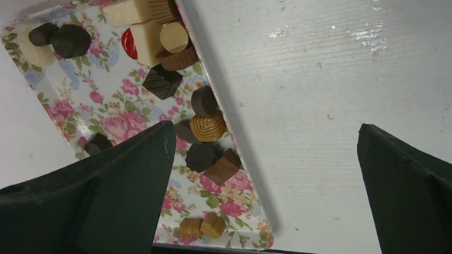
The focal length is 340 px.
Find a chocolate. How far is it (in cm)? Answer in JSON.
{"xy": [162, 80], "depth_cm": 28.7}
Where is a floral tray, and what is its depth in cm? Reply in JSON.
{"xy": [91, 94], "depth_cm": 34.3}
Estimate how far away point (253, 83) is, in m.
0.283
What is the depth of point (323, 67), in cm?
25.7
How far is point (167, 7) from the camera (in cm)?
25.1
